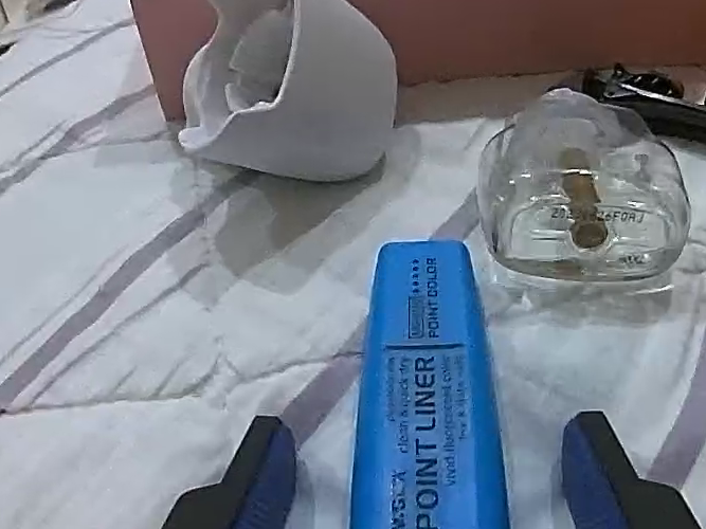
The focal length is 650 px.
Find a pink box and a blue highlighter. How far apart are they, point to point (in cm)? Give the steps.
Pink box: pixel (543, 34), depth ≈ 19.6 cm
Blue highlighter: pixel (427, 478), depth ≈ 9.4 cm
Gap in the image plane ≈ 11.2 cm
Depth gap = 19.6 - 9.4 = 10.2 cm
Distance = √(gap in the image plane² + depth gap²) = √(11.2² + 10.2²) = 15.1 cm
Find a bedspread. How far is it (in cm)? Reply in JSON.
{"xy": [35, 309], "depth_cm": 13.7}
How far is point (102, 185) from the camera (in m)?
0.168
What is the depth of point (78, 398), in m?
0.120
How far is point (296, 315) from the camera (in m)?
0.136
